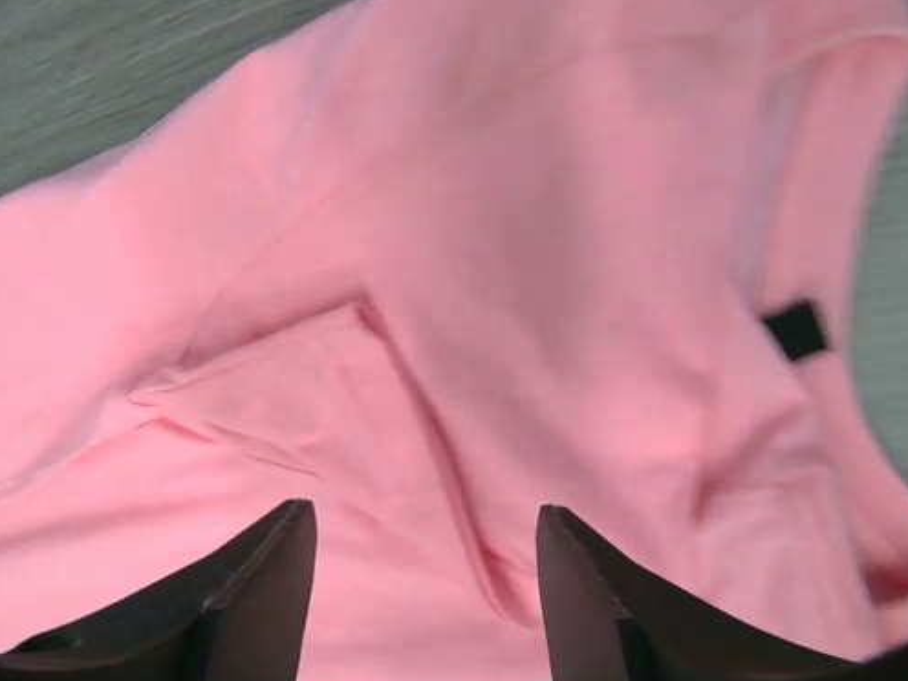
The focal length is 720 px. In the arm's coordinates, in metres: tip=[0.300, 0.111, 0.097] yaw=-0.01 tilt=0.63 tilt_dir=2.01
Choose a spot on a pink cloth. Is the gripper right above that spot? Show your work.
Pink cloth: pixel (434, 277)
Spot straight below the gripper: (504, 415)
Error right in the image: about -0.022 m
Error up in the image: about 0.042 m
Image right, in the arm's axes = (cos(yaw), sin(yaw)) = (cos(-0.01), sin(-0.01)) = (1.000, -0.010)
Image up, in the arm's axes = (-sin(yaw), cos(yaw)) = (0.010, 1.000)
Move = error right * image right + error up * image up = -0.022 * (1.000, -0.010) + 0.042 * (0.010, 1.000) = (-0.022, 0.042) m
New position = tip + move = (0.300, 0.111) + (-0.022, 0.042) = (0.278, 0.153) m
Distance to move = sqrt((-0.022)^2 + 0.042^2) = 0.047 m
Lined up (within 0.02 m)? 0.047 >= 0.02, so no
